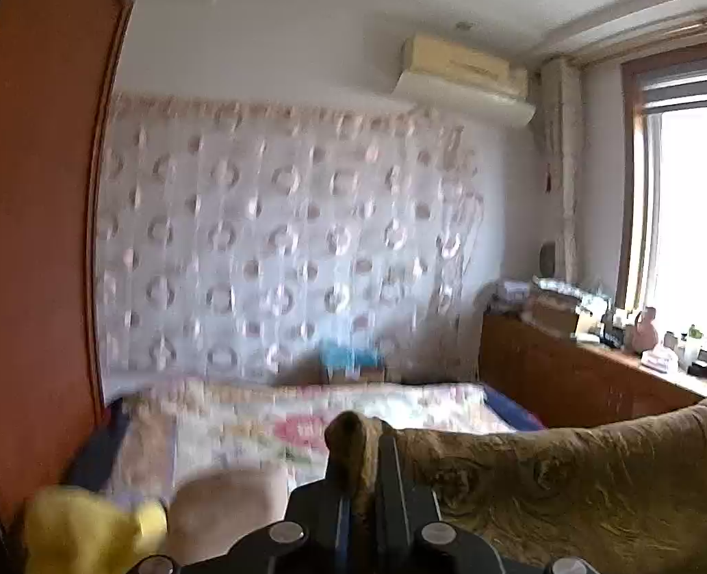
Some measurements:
Question: Estimate the distance that separates the point @ (80, 546) and the spot at pixel (547, 248). Round it.
Answer: 2.7 m

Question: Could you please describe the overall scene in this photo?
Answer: The photo shows a bedroom with a bed under a floral cover, a patterned covering on the wall behind it, and an air conditioner mounted high up. A wooden cabinet with assorted items on top runs below a bright window on the right. In the foreground, dark gripper fingers are at a brown-gold patterned cloth, and a blurry yellow object is at the lower left.

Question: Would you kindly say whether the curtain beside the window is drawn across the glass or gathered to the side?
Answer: The curtain is gathered to the side of the window.

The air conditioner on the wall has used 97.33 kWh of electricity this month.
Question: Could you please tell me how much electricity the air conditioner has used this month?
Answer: The air conditioner has used 97.33 kWh of electricity this month.

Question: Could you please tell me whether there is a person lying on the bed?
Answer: No, nobody is lying on the bed.

Question: Tell me which of the spot at pixel (412, 212) and the point @ (80, 546) is more distant from the lens.
Answer: The spot at pixel (412, 212)

Question: What is the distance between the camera and the gold-brown patterned garment @ (614, 505)? Round it.
Answer: 0.1 m

Question: Tell me how far into the scene the point @ (230, 505) sits, measured from the camera. Round it.
Answer: 0.4 m

